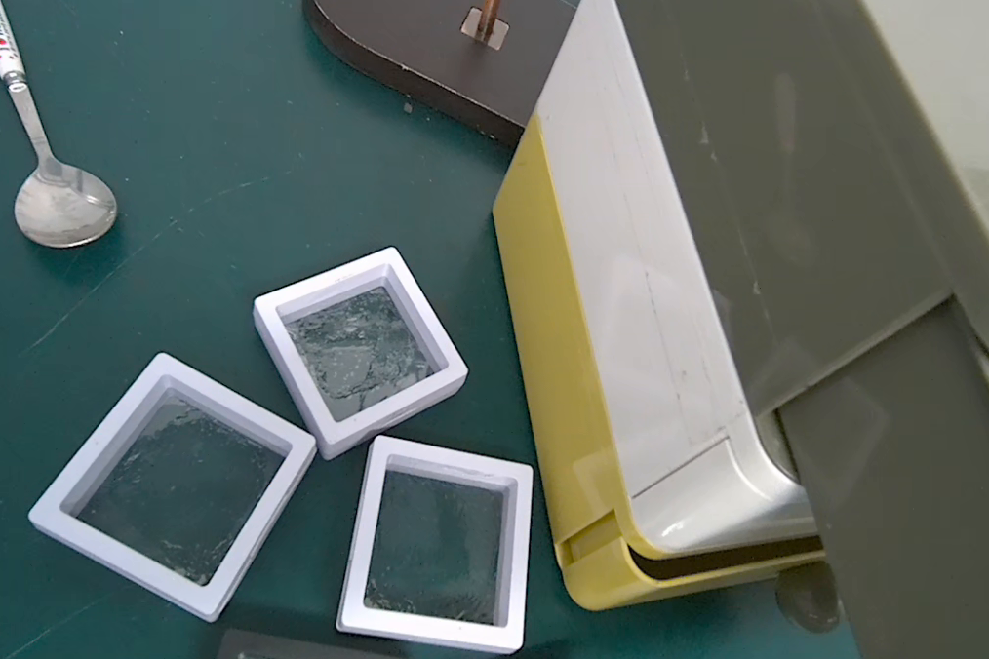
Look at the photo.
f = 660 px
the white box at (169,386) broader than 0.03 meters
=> yes
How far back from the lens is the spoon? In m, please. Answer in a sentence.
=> It's about 0.270 meters away.
